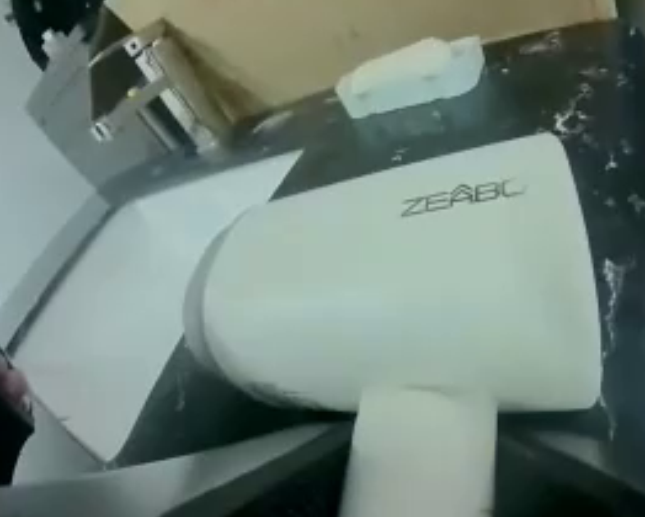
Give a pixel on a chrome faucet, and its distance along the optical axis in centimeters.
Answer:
[139, 94], 40.2 centimeters

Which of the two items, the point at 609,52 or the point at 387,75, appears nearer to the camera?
the point at 609,52

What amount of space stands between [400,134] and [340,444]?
0.22m

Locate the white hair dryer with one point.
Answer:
(409, 281)

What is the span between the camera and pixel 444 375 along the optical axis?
8.9cm

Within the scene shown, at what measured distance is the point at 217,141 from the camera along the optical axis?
0.50 m

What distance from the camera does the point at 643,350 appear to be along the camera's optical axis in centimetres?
8.6

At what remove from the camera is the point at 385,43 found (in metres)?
0.34

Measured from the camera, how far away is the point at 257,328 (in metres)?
0.12

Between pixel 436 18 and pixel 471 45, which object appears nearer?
pixel 471 45

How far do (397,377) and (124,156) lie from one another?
105.1 centimetres

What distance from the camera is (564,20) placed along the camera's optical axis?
24.7 centimetres

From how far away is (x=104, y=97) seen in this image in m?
0.60

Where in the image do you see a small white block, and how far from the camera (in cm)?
[409,75], 26.4 cm

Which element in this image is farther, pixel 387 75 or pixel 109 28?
pixel 109 28

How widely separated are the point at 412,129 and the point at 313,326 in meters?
0.20

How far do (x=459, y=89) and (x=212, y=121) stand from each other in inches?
13.79

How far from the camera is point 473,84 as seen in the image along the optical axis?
0.25 m

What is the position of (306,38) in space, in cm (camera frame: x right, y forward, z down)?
(-2.7, 37.4, -23.7)

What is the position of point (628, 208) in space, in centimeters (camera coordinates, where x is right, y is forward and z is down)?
(11.3, 10.7, -1.9)
